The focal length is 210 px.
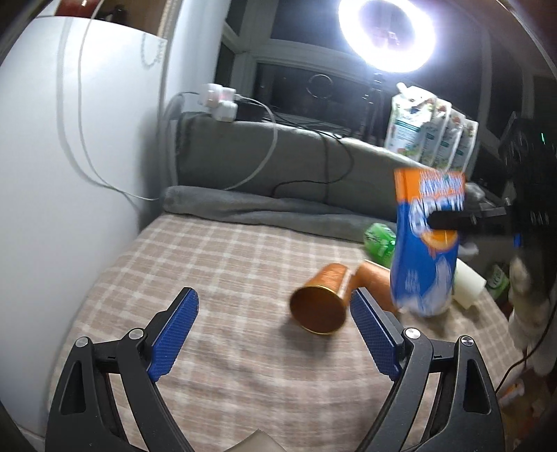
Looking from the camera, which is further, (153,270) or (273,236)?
(273,236)

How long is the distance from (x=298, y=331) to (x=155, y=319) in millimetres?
203

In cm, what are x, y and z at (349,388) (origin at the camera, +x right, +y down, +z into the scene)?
(8.3, 17.4, 17.9)

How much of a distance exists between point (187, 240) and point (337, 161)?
326 millimetres

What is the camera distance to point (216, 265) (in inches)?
12.63

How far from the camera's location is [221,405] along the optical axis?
149 millimetres

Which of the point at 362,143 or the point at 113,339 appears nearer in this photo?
the point at 113,339

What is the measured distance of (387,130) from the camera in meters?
0.518

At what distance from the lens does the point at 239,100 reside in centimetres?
37.7

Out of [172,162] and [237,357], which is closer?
[237,357]

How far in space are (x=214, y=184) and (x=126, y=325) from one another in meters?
0.341

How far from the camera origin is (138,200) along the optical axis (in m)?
0.395

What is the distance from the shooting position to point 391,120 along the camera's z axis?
0.487 meters

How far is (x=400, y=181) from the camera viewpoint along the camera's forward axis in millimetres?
135

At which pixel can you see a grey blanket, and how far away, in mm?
(265, 205), 430 mm

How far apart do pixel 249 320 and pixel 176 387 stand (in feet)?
0.407

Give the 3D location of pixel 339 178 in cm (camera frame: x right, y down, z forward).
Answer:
(13.4, -10.8, 41.9)

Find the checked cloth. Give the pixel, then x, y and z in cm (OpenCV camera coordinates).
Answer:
(209, 271), at (-9.7, 6.0, 30.6)

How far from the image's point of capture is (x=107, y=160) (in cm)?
26.6
